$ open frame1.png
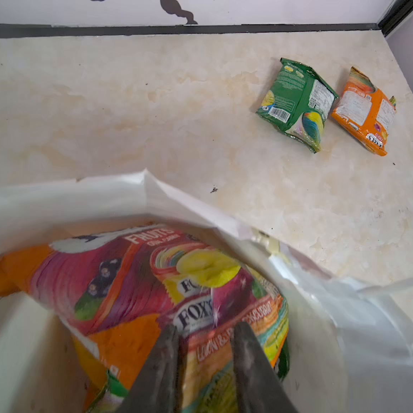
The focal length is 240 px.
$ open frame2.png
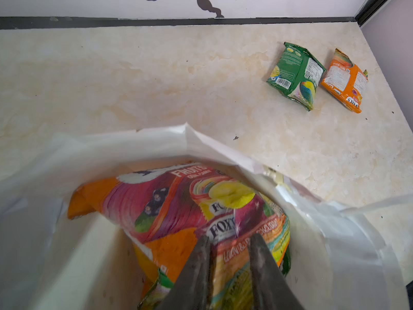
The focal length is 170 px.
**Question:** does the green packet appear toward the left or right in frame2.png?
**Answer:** Right.

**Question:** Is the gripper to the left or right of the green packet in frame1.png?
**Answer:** Left.

